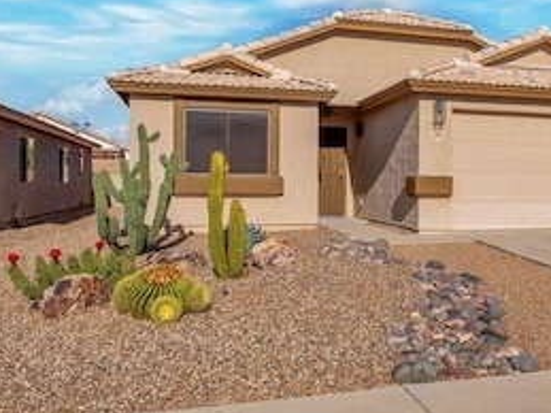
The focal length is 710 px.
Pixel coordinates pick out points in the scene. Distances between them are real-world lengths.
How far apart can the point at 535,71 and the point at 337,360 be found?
39.7 feet

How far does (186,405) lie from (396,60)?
15.4 meters

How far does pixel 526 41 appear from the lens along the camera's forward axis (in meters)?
16.2

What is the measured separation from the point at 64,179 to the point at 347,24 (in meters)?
12.3

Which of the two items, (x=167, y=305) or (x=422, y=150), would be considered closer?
(x=167, y=305)

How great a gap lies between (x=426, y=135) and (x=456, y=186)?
4.19 ft

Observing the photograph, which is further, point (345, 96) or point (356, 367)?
point (345, 96)

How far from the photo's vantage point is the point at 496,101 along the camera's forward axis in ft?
47.8

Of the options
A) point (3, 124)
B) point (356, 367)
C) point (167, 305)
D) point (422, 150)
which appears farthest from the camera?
point (3, 124)

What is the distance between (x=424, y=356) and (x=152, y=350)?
2.36m

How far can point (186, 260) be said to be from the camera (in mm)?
10118

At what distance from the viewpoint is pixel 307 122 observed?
50.4ft

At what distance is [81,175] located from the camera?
97.6ft

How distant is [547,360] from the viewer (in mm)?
6119

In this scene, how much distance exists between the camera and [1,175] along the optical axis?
61.5 feet

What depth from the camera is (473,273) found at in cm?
992

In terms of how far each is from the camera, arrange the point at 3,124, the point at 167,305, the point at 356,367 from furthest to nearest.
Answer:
the point at 3,124, the point at 167,305, the point at 356,367

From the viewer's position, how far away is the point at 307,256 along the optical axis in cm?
1073

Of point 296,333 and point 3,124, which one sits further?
point 3,124

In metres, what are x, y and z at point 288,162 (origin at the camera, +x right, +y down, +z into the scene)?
(0.33, -0.94, 15.31)

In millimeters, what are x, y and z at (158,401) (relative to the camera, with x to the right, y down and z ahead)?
(-833, 1443, 5566)

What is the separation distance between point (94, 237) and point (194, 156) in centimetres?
260

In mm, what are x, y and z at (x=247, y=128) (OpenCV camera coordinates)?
(-514, -1636, 15187)
